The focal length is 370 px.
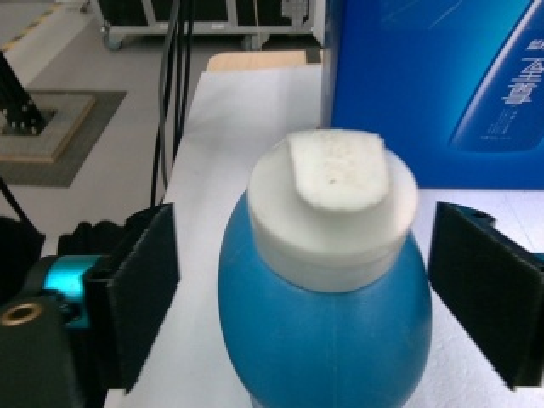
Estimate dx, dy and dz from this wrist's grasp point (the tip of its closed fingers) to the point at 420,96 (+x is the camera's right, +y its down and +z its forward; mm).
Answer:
(96, -81, 144)

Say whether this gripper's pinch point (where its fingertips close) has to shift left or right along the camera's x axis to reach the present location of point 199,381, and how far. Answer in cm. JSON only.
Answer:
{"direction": "left", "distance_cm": 5.1}

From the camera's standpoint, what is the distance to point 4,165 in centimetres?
127.8

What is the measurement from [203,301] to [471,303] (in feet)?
0.664

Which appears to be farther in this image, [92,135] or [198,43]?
[198,43]

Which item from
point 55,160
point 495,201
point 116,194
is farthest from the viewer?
point 55,160

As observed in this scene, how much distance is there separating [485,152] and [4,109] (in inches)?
62.06

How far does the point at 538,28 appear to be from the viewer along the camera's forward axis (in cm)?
22.0

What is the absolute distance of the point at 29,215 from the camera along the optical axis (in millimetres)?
1127

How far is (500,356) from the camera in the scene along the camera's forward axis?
0.078 meters

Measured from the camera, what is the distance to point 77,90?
5.264ft

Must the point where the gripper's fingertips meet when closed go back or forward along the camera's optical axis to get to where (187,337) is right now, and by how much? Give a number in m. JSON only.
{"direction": "forward", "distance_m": 0.130}

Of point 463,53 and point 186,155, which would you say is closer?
point 463,53

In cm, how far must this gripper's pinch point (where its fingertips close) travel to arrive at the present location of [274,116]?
30.8

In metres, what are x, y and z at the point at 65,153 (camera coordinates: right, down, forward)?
(-0.747, -0.181, 1.316)

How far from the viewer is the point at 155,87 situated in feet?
5.278

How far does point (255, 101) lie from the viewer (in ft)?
1.389

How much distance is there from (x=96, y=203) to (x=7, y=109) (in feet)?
1.847

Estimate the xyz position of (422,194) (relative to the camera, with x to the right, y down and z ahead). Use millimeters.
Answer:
(130, -8, 322)

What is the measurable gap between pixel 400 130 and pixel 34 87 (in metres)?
1.847

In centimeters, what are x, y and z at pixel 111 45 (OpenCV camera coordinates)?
(-81.4, -80.5, 184.5)

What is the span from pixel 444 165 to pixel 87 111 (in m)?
1.509

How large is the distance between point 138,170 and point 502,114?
1170 mm

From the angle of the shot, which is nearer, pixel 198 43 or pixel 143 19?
pixel 143 19

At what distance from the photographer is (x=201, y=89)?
0.442 metres

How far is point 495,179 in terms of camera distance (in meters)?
0.312

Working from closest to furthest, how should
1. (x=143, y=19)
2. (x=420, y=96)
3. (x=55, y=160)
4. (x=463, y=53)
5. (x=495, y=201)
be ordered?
(x=463, y=53) < (x=420, y=96) < (x=495, y=201) < (x=55, y=160) < (x=143, y=19)
